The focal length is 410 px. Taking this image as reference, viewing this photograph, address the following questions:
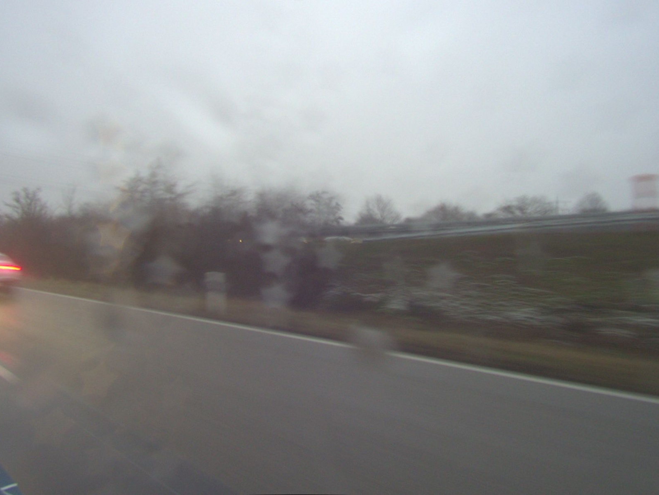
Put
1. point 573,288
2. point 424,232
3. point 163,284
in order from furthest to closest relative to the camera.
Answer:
point 424,232 > point 163,284 > point 573,288

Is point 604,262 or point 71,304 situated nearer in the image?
point 71,304

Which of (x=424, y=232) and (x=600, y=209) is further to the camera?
(x=424, y=232)

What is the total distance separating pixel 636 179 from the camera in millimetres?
15908

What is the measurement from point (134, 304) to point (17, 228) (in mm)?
34331

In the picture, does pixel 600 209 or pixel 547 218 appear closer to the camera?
pixel 600 209

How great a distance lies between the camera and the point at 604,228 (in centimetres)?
1567

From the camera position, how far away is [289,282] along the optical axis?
2043cm

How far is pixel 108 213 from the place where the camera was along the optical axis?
1014 inches

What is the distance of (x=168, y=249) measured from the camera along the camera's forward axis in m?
17.6

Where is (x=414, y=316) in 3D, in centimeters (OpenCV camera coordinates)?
(311, 246, 1537)

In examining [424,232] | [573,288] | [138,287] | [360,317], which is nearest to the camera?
[573,288]

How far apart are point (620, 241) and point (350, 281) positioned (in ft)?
33.4

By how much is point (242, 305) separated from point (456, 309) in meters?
8.01

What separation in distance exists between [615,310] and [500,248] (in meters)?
4.95

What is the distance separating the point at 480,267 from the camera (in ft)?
54.0

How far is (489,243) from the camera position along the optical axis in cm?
1735

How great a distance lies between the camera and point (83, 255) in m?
23.2

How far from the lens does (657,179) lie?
15193 mm

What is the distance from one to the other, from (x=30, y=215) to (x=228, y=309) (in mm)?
36299

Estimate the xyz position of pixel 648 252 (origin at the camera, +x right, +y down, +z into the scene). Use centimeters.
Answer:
(1000, 16, 1367)

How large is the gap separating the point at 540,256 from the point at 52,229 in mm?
29663

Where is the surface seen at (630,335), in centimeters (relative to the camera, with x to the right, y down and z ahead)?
(682, 195, 987)
